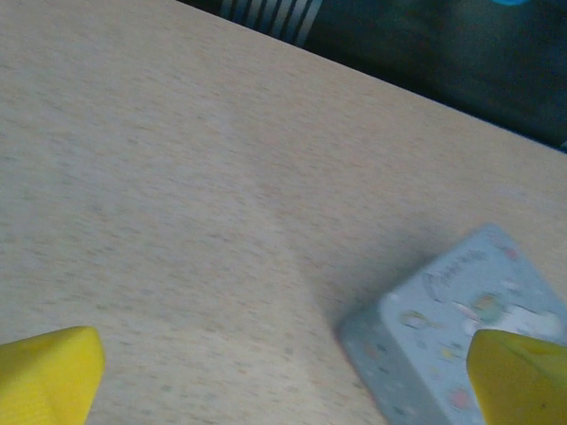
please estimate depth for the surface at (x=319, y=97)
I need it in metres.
Looks like 0.471 metres.
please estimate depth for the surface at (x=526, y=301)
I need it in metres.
Looks like 0.306 metres.
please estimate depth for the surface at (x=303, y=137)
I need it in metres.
Looks like 0.425 metres.
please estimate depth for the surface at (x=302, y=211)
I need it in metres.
Looks like 0.370 metres.
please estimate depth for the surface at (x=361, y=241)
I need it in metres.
Looks like 0.376 metres.
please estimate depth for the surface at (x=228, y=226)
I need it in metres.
Looks like 0.333 metres.
